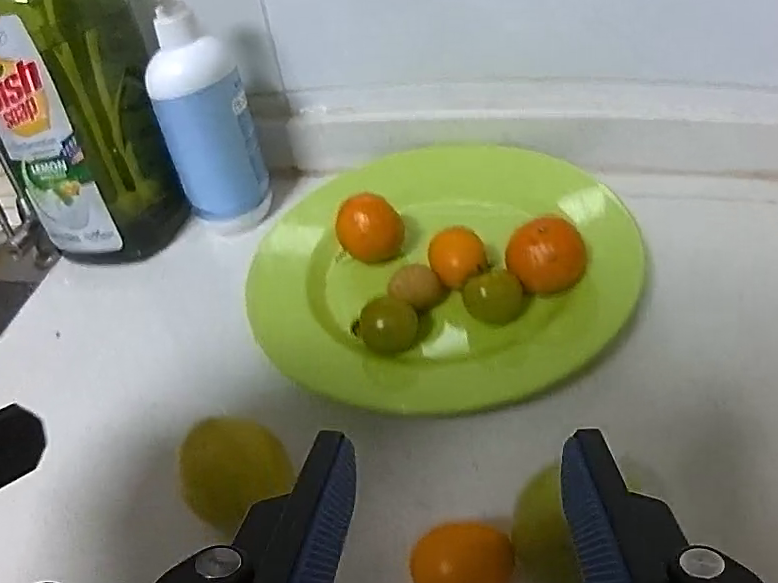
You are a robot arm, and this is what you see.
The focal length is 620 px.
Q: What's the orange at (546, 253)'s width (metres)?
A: About 0.039 meters.
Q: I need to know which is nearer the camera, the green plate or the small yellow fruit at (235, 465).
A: The small yellow fruit.
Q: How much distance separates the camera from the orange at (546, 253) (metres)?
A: About 0.309 meters.
